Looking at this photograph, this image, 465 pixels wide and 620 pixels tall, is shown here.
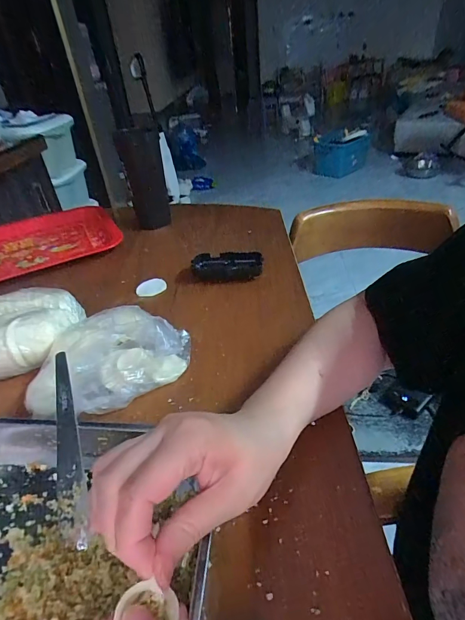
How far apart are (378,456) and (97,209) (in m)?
0.809

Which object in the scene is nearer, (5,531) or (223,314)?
(5,531)

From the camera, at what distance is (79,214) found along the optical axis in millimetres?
835

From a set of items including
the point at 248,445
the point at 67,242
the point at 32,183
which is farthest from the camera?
the point at 32,183

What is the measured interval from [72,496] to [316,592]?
18.8 centimetres

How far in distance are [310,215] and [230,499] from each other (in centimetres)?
86.5

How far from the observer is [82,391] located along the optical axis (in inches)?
14.67

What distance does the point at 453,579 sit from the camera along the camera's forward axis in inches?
10.58

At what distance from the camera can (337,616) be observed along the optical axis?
234 millimetres

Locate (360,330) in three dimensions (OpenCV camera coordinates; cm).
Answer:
(12.8, 2.1, 36.6)

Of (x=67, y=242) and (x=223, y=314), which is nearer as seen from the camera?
(x=223, y=314)

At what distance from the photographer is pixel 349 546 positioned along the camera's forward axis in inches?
10.51

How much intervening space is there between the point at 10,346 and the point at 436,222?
107.6 centimetres

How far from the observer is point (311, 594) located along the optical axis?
0.804 ft

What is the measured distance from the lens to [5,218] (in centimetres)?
119.8

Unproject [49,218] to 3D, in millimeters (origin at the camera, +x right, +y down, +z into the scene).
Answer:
(-424, -212, 850)

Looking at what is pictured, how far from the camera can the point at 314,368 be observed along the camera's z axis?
1.053 feet

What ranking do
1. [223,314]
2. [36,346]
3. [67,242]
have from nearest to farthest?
[36,346]
[223,314]
[67,242]

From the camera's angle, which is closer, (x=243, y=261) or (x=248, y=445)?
(x=248, y=445)

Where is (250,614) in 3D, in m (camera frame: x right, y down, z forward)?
(0.011, 0.197, 0.238)

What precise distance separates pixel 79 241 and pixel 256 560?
0.683m

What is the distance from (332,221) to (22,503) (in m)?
0.906

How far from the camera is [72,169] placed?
1.792 meters
